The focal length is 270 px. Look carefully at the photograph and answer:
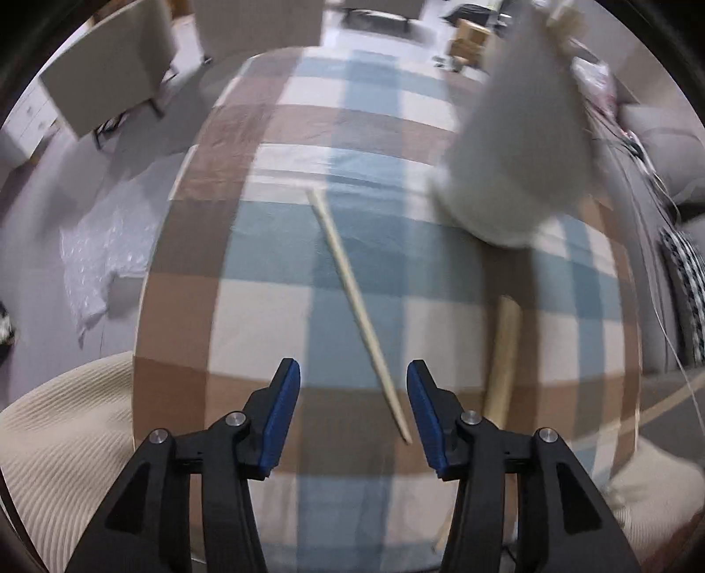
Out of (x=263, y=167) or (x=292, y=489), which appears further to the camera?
(x=263, y=167)

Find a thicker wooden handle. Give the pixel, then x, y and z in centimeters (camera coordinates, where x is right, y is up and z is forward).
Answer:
[505, 357], at (11.0, -4.1, 16.9)

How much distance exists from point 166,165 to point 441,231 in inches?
27.98

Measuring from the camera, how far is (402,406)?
0.156 m

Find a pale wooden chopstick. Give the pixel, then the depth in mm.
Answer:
[357, 304], 166 mm

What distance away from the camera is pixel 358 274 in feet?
0.560

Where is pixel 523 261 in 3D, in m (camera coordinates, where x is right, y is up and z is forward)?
(0.144, 0.033, 0.194)

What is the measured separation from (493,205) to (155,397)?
0.252 metres

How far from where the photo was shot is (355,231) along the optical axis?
0.178 metres

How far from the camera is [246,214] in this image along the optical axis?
17.0 centimetres

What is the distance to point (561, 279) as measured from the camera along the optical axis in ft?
0.648

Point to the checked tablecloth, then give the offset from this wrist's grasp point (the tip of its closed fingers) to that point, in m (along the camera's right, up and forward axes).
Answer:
(265, 318), offset (-0.052, 0.024, 0.027)

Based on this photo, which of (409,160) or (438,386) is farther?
(409,160)

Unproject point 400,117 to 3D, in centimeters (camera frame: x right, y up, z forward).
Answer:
(4.7, 17.6, 21.4)

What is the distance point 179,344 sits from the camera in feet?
0.477

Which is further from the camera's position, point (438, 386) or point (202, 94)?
point (202, 94)

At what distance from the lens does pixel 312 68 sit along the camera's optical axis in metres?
0.221

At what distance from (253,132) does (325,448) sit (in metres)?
0.245

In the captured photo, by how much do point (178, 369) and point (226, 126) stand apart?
0.671ft

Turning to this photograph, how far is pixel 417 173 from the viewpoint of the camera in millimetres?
198
